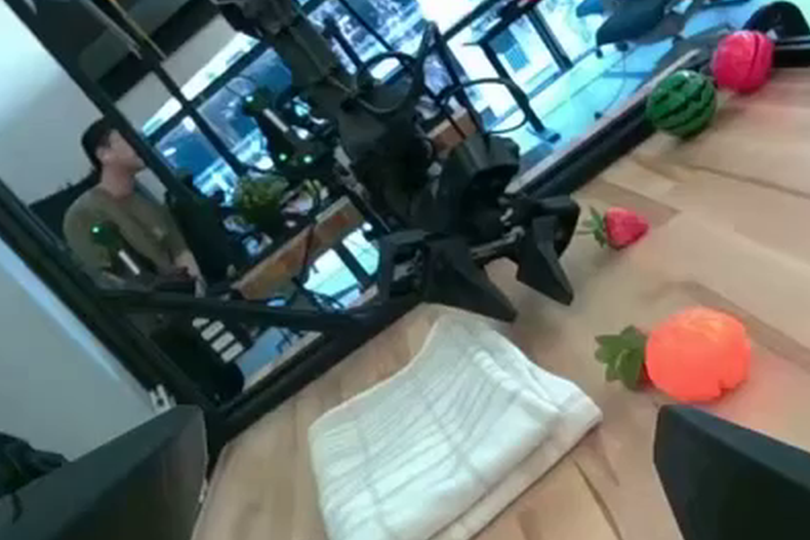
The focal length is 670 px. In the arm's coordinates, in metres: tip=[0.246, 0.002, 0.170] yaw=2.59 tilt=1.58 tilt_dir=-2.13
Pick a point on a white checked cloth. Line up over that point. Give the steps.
White checked cloth: pixel (433, 448)
Spot straight below the gripper: below the picture
Error right in the picture ≈ -0.092 m
Error up in the picture ≈ 0.290 m
Picture right, in the arm's axes = (cos(yaw), sin(yaw)) = (cos(2.59), sin(2.59)) = (-0.852, 0.524)
Picture up, in the arm's axes = (-sin(yaw), cos(yaw)) = (-0.524, -0.852)
Move = error right × picture right + error up × picture up = -0.092 × (-0.852, 0.524) + 0.290 × (-0.524, -0.852) = (-0.074, -0.295) m
Goal = tip + move = (0.246, 0.002) + (-0.074, -0.295) = (0.172, -0.293) m
Length of the move = √((-0.074)² + (-0.295)²) = 0.304 m
Lined up already (within 0.02 m)? 0.304 ≥ 0.02, so no
